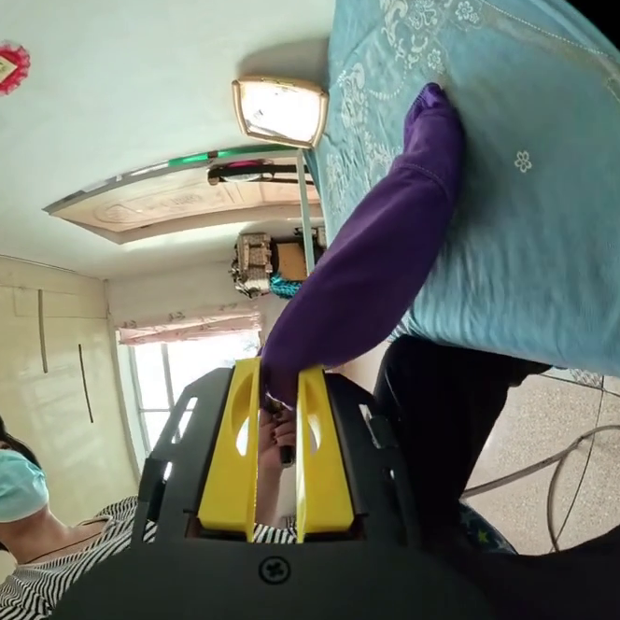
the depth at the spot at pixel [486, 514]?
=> 86 centimetres
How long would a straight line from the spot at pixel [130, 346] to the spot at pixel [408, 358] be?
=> 460 centimetres
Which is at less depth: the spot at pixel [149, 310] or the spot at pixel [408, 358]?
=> the spot at pixel [408, 358]
